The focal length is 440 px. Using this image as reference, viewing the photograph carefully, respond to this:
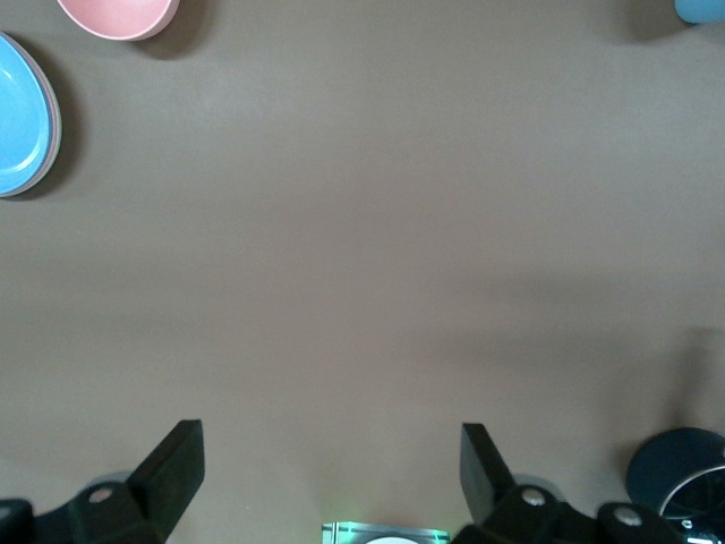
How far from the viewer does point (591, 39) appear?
1.614 feet

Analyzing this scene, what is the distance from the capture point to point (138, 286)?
589 mm

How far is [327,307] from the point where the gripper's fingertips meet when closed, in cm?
42.1

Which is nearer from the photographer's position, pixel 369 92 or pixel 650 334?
pixel 369 92

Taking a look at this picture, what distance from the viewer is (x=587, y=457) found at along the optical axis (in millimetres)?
625

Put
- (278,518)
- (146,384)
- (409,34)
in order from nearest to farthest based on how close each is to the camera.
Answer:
(409,34)
(146,384)
(278,518)

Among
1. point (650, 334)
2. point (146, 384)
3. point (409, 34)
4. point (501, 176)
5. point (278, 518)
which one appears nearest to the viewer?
point (409, 34)

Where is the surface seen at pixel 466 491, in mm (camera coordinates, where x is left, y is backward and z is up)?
(-32, -140, -70)

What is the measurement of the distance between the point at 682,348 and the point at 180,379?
688 millimetres

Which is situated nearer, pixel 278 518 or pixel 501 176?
pixel 501 176

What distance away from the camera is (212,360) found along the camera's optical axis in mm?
611

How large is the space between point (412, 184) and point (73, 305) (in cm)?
49.0

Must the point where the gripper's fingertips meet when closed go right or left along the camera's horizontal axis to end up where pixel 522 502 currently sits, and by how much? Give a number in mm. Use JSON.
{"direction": "right", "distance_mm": 48}

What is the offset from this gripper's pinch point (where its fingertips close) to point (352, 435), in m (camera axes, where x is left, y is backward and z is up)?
(0.007, -0.468, -0.174)

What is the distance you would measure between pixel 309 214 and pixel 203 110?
178mm

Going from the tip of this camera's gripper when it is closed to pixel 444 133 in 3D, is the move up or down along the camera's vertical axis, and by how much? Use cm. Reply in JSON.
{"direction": "up", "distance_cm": 22.7}

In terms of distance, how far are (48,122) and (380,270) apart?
1.403 ft

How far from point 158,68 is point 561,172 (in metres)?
0.500

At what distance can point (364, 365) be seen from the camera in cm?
60.2

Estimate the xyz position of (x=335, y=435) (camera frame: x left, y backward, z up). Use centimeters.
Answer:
(4.3, -63.3, -23.4)

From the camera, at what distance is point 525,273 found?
56.1 centimetres

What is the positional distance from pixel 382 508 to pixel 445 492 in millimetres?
99

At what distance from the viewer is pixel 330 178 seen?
53.8 centimetres

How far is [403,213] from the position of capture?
21.51 inches

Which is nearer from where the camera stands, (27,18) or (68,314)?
(27,18)

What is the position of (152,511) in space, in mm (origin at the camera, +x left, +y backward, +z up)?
(56, -115, -63)

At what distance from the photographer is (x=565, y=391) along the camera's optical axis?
600mm
